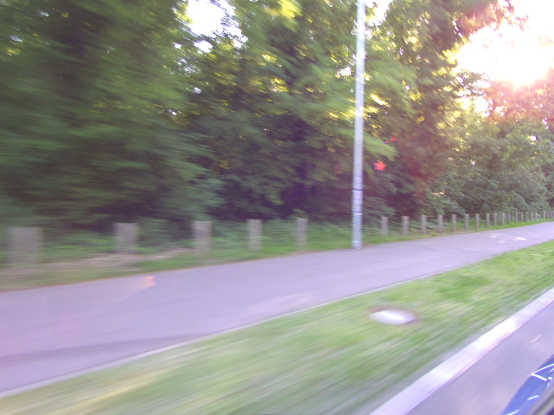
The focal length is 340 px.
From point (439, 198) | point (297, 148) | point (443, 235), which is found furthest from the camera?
point (439, 198)

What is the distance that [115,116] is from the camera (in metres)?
7.46

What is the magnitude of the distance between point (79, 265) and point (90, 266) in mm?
185

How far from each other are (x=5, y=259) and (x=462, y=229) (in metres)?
18.4

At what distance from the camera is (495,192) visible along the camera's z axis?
25574 mm

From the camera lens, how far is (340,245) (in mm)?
10628

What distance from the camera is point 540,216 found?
31.3m

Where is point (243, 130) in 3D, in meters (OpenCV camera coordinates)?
(-1.13, -2.48, 11.52)

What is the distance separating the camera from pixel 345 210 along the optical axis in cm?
1591

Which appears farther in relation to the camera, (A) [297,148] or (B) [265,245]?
(A) [297,148]

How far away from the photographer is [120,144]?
8.20 m

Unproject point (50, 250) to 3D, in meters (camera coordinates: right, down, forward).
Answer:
(-4.64, 0.85, 6.91)

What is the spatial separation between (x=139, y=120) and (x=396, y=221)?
43.8 feet

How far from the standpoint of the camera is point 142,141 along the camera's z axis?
830cm

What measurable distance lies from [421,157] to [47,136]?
581 inches

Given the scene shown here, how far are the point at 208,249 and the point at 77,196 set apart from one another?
328 centimetres

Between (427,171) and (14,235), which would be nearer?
(14,235)

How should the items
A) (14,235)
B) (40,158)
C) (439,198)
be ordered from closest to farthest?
(14,235)
(40,158)
(439,198)

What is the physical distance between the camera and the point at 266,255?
855 centimetres

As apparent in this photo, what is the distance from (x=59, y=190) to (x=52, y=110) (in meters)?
1.89

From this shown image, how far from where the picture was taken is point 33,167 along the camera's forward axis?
837 centimetres

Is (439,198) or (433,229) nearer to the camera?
(433,229)

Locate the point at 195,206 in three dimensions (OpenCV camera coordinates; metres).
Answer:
(-2.53, -0.03, 10.64)
